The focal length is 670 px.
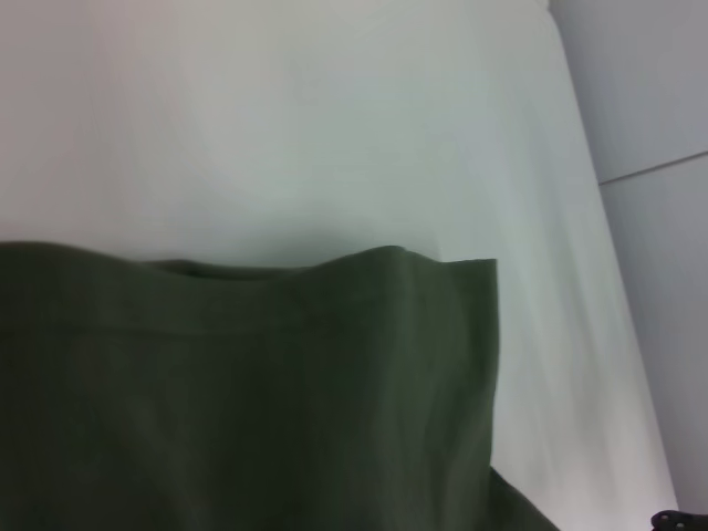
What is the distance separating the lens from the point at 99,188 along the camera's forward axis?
0.207 metres

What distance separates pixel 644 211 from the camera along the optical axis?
28.42 inches

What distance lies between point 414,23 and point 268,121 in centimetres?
18.9

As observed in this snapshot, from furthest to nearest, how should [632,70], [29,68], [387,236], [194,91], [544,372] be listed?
[632,70]
[544,372]
[387,236]
[194,91]
[29,68]

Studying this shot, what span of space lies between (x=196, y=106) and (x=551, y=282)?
36.4 cm

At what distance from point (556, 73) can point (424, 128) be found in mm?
352

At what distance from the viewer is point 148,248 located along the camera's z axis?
217 mm

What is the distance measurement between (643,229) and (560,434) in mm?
342

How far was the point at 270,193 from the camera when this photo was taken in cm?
27.3

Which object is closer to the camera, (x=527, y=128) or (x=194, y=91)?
(x=194, y=91)

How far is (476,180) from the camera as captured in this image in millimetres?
455

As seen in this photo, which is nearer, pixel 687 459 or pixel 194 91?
pixel 194 91

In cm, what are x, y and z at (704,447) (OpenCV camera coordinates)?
(37.3, 18.6, 71.0)

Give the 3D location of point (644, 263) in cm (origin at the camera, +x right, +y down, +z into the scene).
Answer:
(31.8, -0.6, 72.7)

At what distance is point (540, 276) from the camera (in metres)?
0.515

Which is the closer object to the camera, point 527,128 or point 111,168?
point 111,168

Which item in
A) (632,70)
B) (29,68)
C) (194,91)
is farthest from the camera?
(632,70)

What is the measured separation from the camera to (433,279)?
0.323 m

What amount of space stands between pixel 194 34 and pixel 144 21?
0.023 meters

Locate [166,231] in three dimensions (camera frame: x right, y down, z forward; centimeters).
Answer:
(-6.0, -1.3, 22.4)

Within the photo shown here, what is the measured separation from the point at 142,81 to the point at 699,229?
2.072 feet

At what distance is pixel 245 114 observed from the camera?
0.272 m

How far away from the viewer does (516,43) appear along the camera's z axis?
1.971 ft
